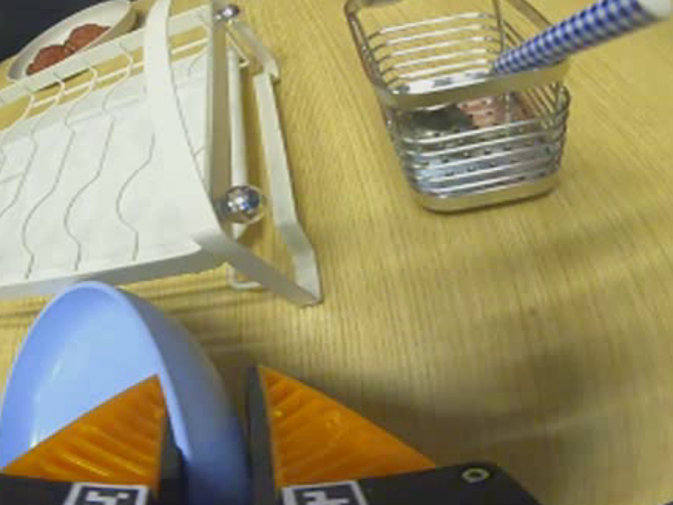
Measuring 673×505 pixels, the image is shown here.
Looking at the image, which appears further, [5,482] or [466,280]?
[466,280]

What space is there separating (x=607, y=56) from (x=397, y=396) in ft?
0.87

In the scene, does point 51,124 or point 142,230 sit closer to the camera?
point 142,230

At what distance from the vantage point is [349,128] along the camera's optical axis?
302 mm

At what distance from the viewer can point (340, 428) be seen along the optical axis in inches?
4.47

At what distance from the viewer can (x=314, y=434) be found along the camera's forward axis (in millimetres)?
110

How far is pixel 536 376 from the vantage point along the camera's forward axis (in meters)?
0.20

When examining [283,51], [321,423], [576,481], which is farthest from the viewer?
[283,51]

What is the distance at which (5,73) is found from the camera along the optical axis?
567mm

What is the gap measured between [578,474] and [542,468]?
0.055 feet

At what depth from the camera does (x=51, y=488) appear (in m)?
0.07

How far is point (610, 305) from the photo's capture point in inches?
7.84

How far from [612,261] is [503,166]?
7.2cm

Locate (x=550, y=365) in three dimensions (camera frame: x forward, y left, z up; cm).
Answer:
(19.5, -9.2, -5.5)

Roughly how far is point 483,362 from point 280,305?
4.09 inches

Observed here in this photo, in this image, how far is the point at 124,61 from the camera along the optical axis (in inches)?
17.16

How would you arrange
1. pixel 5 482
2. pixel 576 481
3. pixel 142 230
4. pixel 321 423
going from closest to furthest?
1. pixel 5 482
2. pixel 321 423
3. pixel 576 481
4. pixel 142 230

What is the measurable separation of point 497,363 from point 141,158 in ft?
0.94

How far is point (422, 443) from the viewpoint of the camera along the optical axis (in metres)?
0.19

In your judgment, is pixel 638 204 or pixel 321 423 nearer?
pixel 321 423

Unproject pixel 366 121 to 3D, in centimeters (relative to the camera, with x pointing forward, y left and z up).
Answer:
(30.2, -2.1, 9.1)

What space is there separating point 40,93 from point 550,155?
515 millimetres

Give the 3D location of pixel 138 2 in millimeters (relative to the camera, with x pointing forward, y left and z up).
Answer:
(543, 241, 373)
